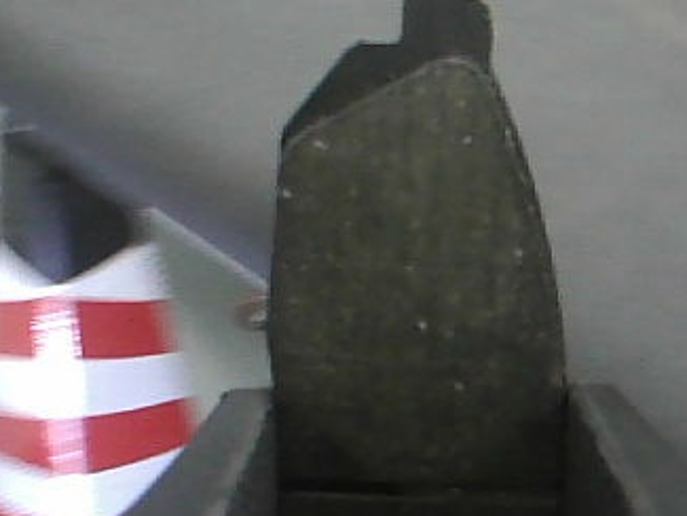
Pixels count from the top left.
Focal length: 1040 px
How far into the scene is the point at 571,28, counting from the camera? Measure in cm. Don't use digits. seventy-two centimetres
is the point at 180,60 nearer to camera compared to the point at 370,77 no
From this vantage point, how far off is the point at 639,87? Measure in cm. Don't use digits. sixty-six centimetres
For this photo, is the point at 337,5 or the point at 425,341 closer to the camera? the point at 425,341
